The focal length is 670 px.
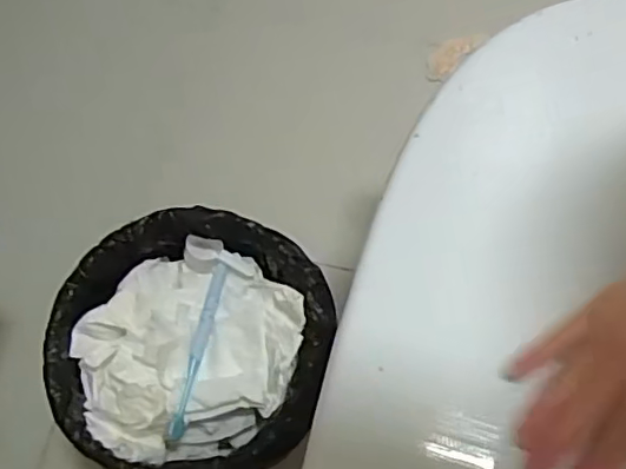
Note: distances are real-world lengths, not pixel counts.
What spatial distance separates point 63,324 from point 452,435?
40.3 cm

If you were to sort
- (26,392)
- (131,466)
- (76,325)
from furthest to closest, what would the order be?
(26,392) > (76,325) > (131,466)

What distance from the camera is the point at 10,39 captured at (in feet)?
5.841

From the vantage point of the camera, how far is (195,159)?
0.799 meters

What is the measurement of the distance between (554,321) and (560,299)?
0.017 m

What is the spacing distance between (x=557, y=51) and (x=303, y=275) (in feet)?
0.967

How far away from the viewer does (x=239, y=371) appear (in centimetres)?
63.6

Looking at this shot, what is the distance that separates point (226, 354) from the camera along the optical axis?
0.643 m

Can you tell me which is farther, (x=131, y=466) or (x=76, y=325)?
(x=76, y=325)

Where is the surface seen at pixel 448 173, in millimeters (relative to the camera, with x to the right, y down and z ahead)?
(102, -46, 503)

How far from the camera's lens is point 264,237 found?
655 mm

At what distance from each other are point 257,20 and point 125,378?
42.6 cm

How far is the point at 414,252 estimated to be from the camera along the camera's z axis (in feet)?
1.545

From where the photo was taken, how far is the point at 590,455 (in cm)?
38.6

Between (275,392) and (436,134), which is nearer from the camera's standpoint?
(436,134)

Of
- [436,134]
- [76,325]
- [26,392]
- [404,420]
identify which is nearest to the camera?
[404,420]

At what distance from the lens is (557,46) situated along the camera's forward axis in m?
0.552

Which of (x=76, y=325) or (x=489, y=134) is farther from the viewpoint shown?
(x=76, y=325)

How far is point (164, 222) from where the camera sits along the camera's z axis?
0.672m

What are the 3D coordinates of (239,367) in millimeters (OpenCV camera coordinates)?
(-70, 127, 637)

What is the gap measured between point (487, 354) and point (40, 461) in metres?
0.685

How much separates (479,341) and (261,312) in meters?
0.263

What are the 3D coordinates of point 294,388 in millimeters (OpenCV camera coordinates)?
(-17, 139, 603)
